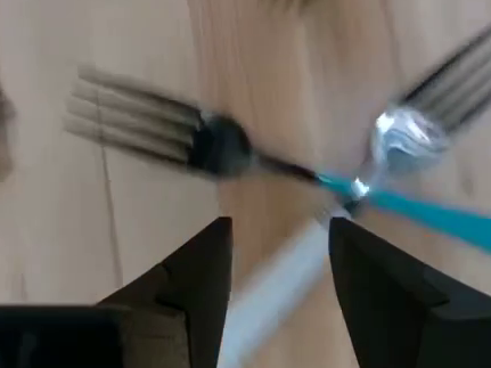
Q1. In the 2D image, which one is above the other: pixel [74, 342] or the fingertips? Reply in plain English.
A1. The fingertips appear above pixel [74, 342] in the 2D image.

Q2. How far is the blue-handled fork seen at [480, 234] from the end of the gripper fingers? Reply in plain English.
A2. I estimate 3.0 in.

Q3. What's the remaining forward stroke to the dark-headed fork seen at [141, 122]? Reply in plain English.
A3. Something like 2.0 in.

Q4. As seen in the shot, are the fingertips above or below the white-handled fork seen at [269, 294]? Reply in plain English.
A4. In the shot, the fingertips are above the white-handled fork seen at [269, 294].

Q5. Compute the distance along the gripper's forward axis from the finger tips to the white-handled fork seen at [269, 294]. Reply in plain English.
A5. It's 0.8 in.

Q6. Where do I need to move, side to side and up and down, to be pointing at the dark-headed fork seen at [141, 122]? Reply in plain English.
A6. Jog 2.1 in left and 0.8 in up.

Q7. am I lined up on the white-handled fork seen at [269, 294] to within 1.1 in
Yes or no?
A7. No

